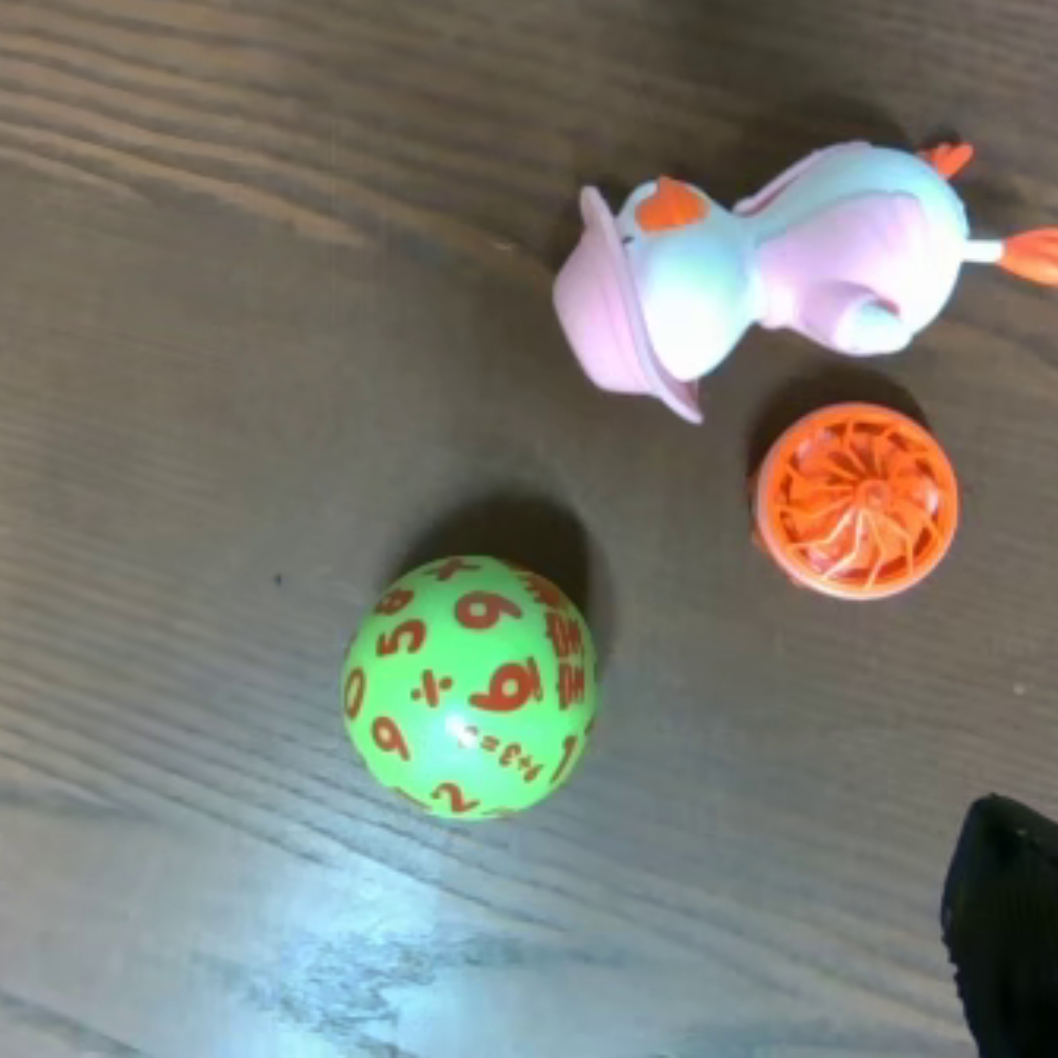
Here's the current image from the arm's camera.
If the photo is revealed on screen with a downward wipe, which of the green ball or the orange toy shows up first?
The orange toy

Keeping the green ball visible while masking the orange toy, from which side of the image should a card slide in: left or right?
Right

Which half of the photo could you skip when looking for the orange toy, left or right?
Left

